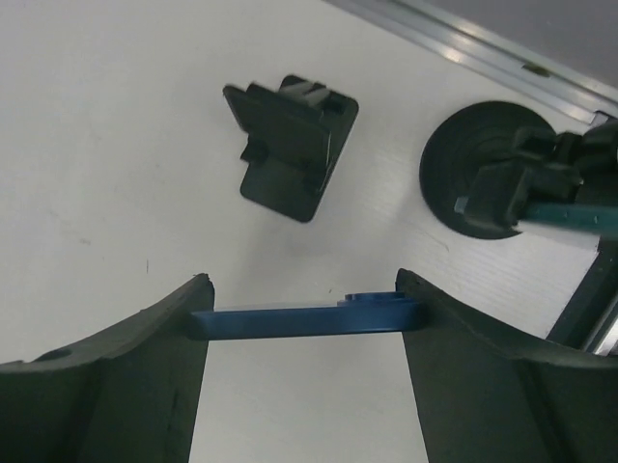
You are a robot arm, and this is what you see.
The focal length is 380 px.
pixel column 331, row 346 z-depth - 13.5 in
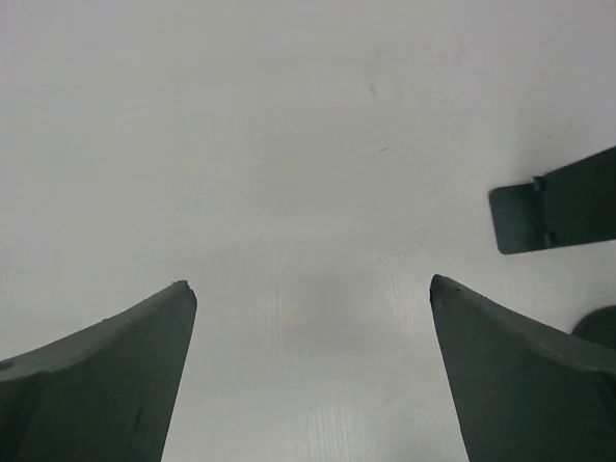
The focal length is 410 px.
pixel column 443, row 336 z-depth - 5.2 in
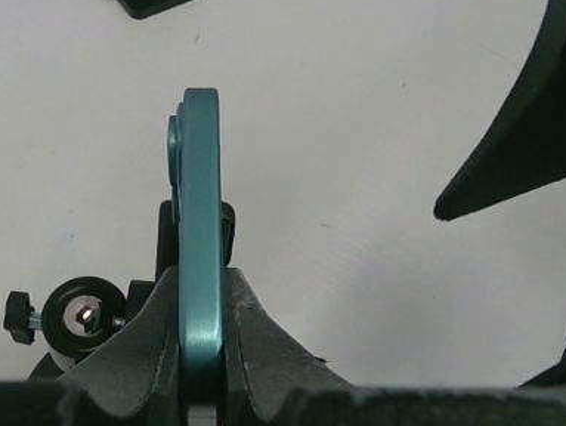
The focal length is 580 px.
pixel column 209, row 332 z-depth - 4.1 in
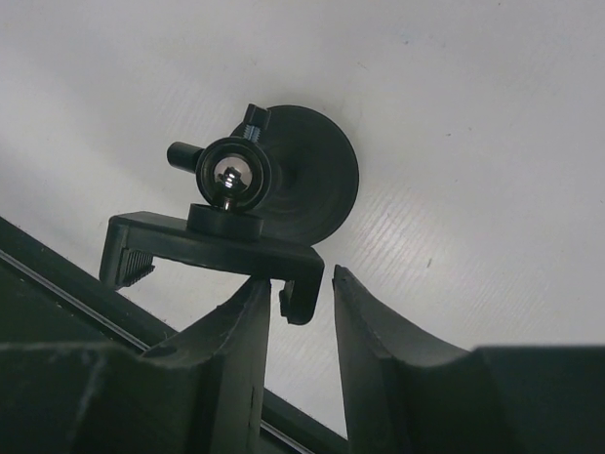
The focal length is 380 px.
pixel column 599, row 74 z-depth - 11.1 in
